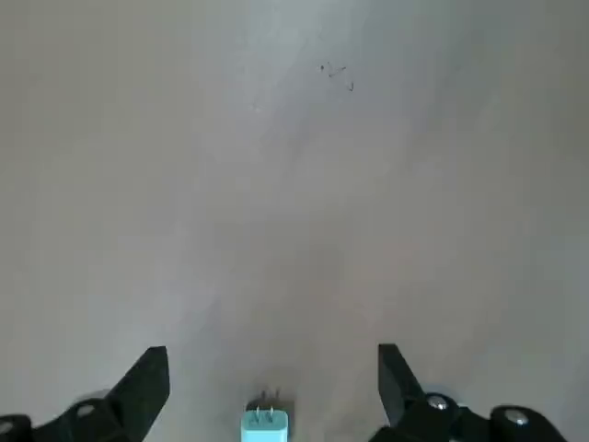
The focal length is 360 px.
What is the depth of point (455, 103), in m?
0.298
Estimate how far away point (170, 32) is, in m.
0.276
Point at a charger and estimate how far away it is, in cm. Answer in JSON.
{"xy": [268, 424], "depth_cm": 32.2}
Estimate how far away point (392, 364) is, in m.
0.123
